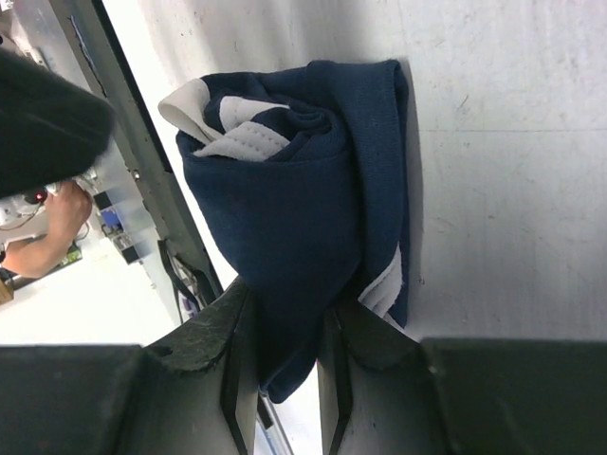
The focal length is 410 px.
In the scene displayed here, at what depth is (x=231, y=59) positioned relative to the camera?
137 millimetres

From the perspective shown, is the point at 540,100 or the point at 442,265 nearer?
the point at 540,100

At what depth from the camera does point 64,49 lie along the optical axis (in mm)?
404

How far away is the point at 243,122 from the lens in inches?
3.60

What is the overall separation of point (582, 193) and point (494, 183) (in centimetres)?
1.5

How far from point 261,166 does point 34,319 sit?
2118 millimetres

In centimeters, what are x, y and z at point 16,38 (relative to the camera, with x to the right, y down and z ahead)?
(-60.4, -39.9, 84.6)

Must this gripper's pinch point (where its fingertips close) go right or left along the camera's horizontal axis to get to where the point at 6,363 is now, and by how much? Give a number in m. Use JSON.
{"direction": "left", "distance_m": 0.018}

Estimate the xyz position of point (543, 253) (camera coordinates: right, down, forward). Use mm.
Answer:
(44, 5, 75)

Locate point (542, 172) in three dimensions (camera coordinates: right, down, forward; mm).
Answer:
(40, -9, 69)

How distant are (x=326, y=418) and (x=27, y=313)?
213.9 cm

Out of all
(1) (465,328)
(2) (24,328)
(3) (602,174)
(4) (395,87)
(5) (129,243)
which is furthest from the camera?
(2) (24,328)

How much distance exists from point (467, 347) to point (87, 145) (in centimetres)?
6.0

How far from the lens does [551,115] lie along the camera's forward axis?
0.06m

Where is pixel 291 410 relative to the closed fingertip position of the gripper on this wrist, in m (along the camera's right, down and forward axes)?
(-0.004, 0.123, 0.165)

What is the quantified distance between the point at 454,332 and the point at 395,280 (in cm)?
2.1

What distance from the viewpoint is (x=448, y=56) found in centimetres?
7.3

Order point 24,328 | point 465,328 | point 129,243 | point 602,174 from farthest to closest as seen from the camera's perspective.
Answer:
point 24,328, point 129,243, point 465,328, point 602,174

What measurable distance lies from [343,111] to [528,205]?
0.04 meters

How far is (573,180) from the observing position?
65 millimetres

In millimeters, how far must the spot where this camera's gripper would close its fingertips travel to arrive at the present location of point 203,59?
88

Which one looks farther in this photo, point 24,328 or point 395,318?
point 24,328

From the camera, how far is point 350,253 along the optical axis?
0.326 ft

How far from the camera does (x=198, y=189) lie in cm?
9.5

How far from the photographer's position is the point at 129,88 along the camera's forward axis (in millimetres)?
277

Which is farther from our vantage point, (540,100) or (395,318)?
(395,318)

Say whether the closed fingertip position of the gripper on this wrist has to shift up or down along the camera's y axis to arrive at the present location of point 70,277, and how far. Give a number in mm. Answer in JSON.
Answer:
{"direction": "down", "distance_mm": 218}
